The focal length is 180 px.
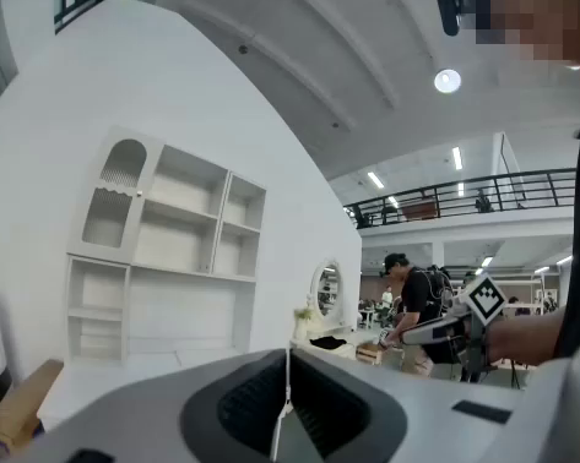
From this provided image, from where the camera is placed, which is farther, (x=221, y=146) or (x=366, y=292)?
(x=366, y=292)

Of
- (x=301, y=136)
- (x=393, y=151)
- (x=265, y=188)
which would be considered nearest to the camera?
(x=265, y=188)

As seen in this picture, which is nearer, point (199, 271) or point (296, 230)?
point (199, 271)

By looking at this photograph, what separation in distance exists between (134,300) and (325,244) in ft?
5.880

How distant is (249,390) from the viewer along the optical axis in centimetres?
6.4

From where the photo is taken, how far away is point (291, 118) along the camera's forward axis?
4.897 m

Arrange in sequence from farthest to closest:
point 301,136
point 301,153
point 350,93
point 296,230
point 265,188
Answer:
1. point 301,136
2. point 350,93
3. point 301,153
4. point 296,230
5. point 265,188

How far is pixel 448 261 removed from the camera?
3.585 m

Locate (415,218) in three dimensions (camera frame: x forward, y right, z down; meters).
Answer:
(4.036, 3.006, -0.388)

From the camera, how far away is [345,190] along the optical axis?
6152 mm

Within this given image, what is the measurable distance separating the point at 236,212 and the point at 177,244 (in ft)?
1.565

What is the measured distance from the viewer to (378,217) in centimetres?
482.9

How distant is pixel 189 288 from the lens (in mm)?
1024

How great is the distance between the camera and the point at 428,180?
4307mm

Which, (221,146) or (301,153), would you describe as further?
(301,153)

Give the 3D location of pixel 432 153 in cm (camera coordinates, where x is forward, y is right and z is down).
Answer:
(423.9, 380.1, -222.6)

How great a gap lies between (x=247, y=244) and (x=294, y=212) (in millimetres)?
667

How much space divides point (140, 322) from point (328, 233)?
6.227 ft

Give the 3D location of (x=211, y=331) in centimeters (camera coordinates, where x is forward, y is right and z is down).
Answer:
(105.1, -52.5, 65.1)

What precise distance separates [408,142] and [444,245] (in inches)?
113.22

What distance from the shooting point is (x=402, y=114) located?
417.4 cm

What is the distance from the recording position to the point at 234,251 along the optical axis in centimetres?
127.1

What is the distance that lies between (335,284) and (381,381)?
7.250ft
